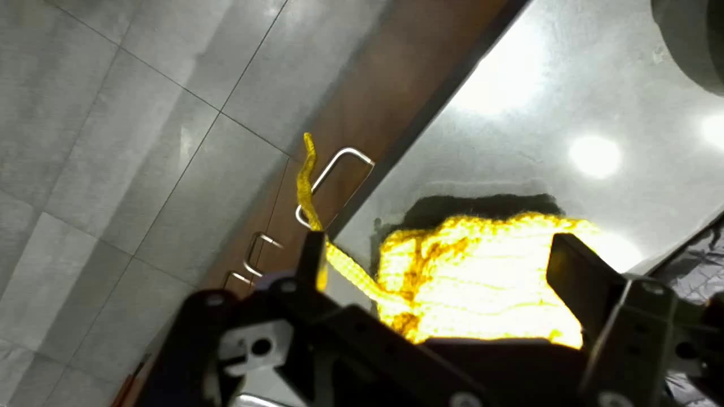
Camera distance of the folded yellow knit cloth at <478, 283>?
31.4 cm
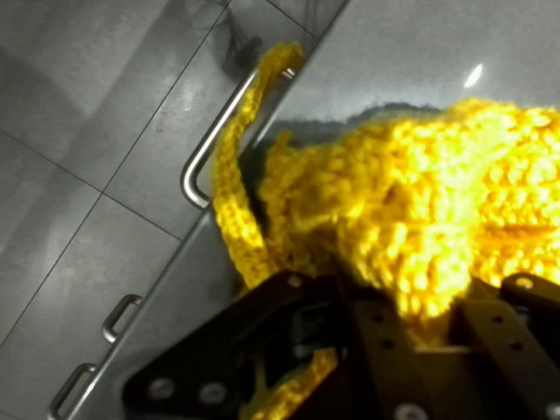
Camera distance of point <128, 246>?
109.1 cm
